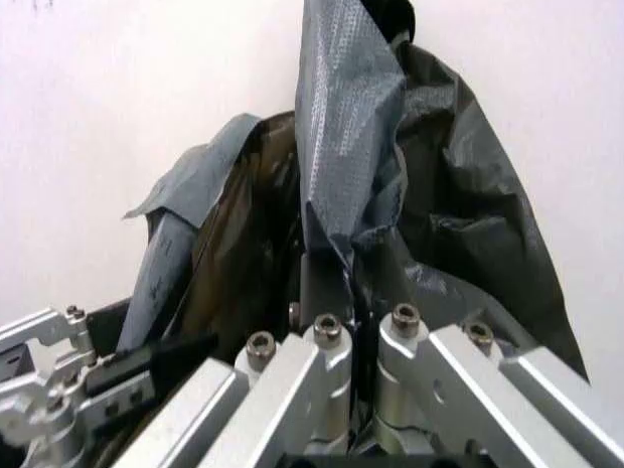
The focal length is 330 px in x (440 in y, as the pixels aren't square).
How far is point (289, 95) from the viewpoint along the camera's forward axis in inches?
13.72

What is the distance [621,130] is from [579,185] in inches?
1.66

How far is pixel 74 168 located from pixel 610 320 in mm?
623

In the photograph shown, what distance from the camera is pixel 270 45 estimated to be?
1.152 ft

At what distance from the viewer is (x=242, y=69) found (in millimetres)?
363

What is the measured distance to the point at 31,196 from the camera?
476mm

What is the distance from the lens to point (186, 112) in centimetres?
38.8

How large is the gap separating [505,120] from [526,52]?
0.044 metres

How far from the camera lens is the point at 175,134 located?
1.297ft

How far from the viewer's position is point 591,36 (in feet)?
0.881

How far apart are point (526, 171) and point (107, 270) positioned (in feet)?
1.663

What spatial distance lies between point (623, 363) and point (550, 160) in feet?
0.476

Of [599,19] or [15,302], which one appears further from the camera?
[15,302]

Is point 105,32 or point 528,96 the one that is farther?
point 105,32

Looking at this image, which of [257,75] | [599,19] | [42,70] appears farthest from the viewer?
[42,70]

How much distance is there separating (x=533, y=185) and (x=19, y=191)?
668 millimetres

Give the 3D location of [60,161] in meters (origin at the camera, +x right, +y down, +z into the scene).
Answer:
(-0.356, -0.077, 0.453)

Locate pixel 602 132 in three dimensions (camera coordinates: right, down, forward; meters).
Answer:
(0.241, -0.063, 0.272)

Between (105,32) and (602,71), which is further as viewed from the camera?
(105,32)

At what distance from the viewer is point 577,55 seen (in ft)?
0.893

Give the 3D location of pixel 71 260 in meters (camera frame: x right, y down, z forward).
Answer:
(-0.349, 0.028, 0.464)

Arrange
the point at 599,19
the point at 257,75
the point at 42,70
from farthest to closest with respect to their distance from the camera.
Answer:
the point at 42,70
the point at 257,75
the point at 599,19

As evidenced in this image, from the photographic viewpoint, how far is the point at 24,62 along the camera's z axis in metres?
0.455
